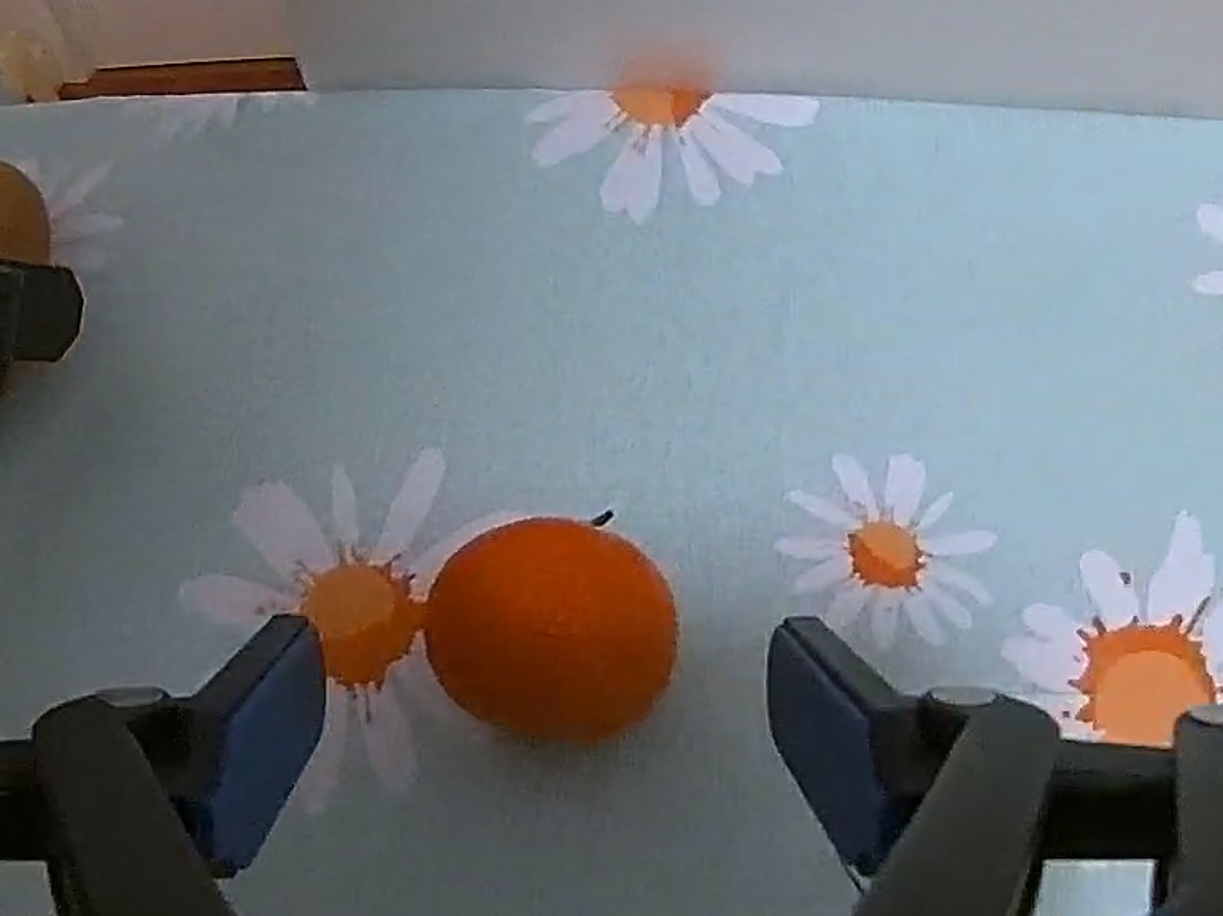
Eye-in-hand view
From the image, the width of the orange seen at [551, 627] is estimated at 3.7 centimetres.
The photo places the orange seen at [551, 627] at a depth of 16.3 centimetres.
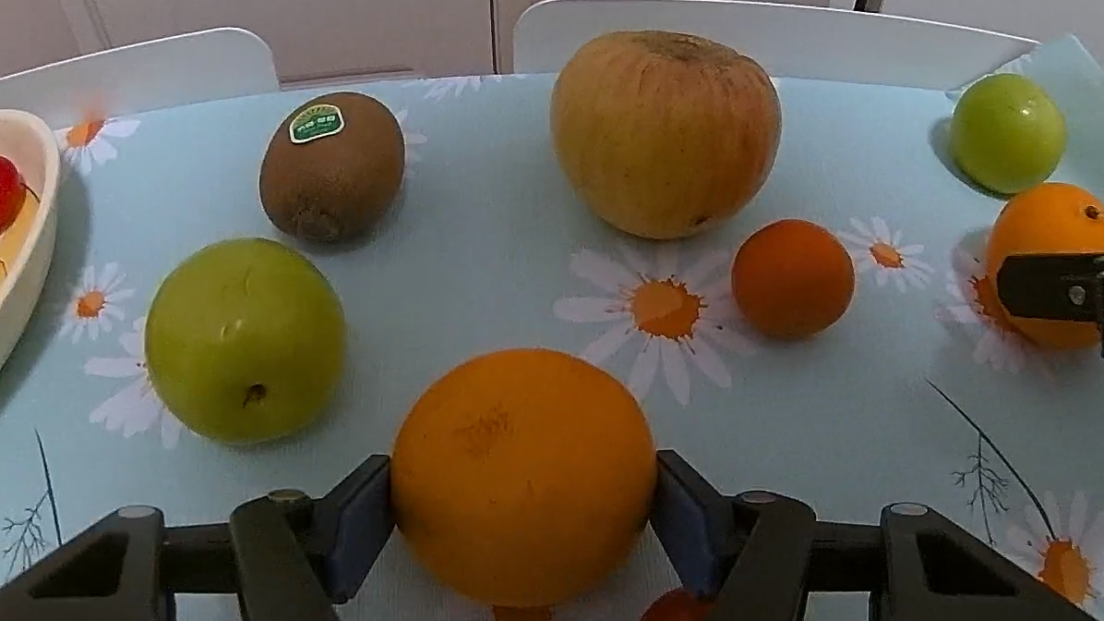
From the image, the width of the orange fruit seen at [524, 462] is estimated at 5.3 centimetres.
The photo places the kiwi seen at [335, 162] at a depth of 20.7 centimetres.
